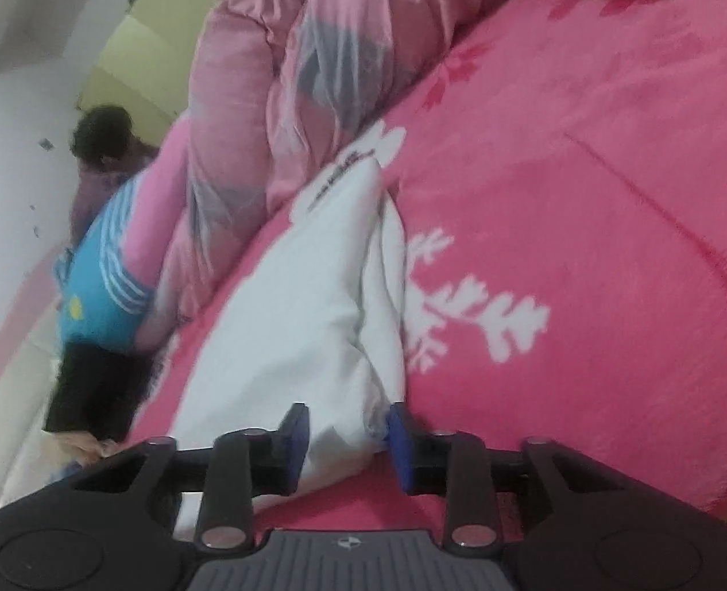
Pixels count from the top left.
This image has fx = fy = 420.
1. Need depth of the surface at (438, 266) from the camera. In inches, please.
8.4 in.
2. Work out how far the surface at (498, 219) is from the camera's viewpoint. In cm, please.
Approximately 19.8 cm.
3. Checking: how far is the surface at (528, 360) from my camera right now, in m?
Somewhere near 0.134 m.
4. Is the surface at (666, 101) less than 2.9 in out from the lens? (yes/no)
no
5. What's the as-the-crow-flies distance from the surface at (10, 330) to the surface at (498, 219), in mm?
Approximately 1702 mm.
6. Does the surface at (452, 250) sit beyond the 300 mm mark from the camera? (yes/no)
no
